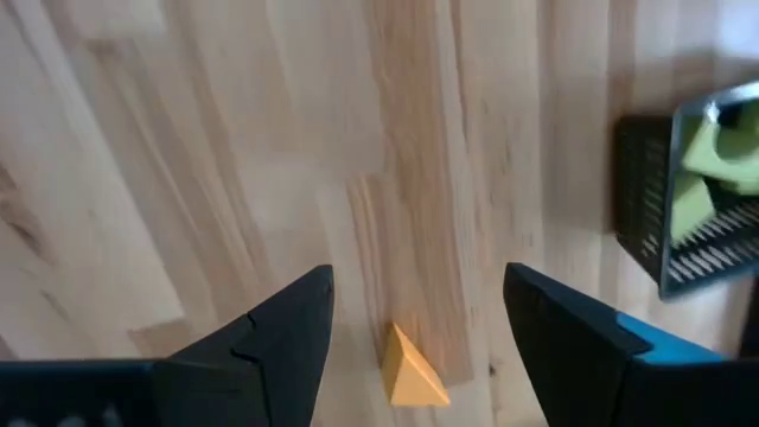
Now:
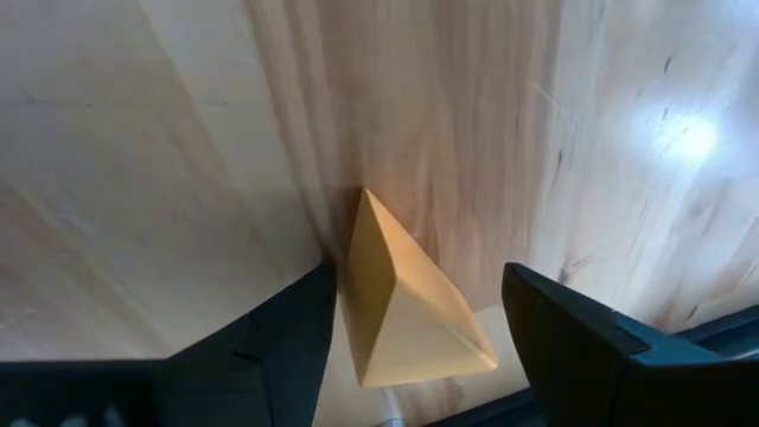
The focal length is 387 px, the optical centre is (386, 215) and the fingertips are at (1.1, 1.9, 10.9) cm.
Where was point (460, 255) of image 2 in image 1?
[435, 356]
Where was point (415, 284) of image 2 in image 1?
[413, 360]
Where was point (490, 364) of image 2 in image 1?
[447, 402]
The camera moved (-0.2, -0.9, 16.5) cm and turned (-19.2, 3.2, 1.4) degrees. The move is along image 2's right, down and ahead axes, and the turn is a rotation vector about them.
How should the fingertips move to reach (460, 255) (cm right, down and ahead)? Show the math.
Match in image 1: (435, 356)
Lens distortion: small
Corrected for the turn = (435, 356) rotated by (19.2, -3.2, -1.4) degrees = (412, 219)
Shift in x = 412 - 460 = -48 px
Pixels from centre = 412 - 386 = 26 px
Depth = (focal length * move right - pixels from centre * move ahead) / shift = (387 * (-0.2) - 26 * 16.5) / (-48) = (-77.4 - 429) / (-48) = -506.4 / (-48) = 10.5 cm
Right of the camera = (x - centre x) * depth / focal length = (460 - 386) * 10.5 / 387 = 2.0 cm
Down from the camera = (y - centre y) * depth / focal length = (255 - 215) * 10.5 / 387 = 1.1 cm
From the fingertips = (right, down, depth) - fingertips = (2.0, 1.1, 10.5) - (1.1, 1.9, 10.9) = (0.9, -0.8, -0.4) cm
Would closing now pinch that exact spot? yes
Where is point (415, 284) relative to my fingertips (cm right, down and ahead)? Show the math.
Match in image 1: (413, 360)
Lens distortion: small
Corrected for the turn = (413, 360) rotated by (19.2, -3.2, -1.4) degrees = (392, 223)
Shift in y = 223 - 284 = -61 px
Pixels from centre = 223 - 215 = 8 px
Depth = (focal length * move down - pixels from centre * move ahead) / shift = (387 * (-0.9) - 8 * 16.5) / (-61) = (-348.3 - 132) / (-61) = -480.3 / (-61) = 7.9 cm
Right of the camera = (x - centre x) * depth / focal length = (415 - 386) * 7.9 / 387 = 0.6 cm
Down from the camera = (y - centre y) * depth / focal length = (284 - 215) * 7.9 / 387 = 1.4 cm
From the fingertips = (right, down, depth) - fingertips = (0.6, 1.4, 7.9) - (1.1, 1.9, 10.9) = (-0.5, -0.5, -3.0) cm
Would closing now pinch that exact spot? maybe
